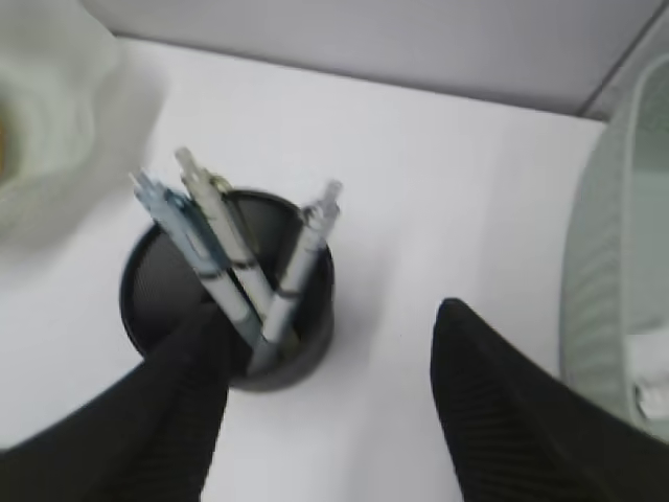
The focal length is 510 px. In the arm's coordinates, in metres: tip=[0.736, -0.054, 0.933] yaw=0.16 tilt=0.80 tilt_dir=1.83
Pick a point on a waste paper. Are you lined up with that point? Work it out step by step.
Waste paper: at (654, 394)
Spot straight below the gripper: (356, 389)
Gap right in the picture: about 0.155 m
Gap up in the picture: about -0.004 m
Picture right, in the arm's axes = (cos(yaw), sin(yaw)) = (cos(0.16), sin(0.16)) = (0.987, 0.159)
Picture up, in the arm's axes = (-sin(yaw), cos(yaw)) = (-0.159, 0.987)
Move = gap right * picture right + gap up * picture up = 0.155 * (0.987, 0.159) + (-0.004) * (-0.159, 0.987) = (0.154, 0.021) m
New position = tip + move = (0.736, -0.054) + (0.154, 0.021) = (0.890, -0.033) m
Length of the move = sqrt(0.154^2 + 0.021^2) = 0.155 m
Lined up (within 0.02 m)? 0.155 >= 0.02, so no
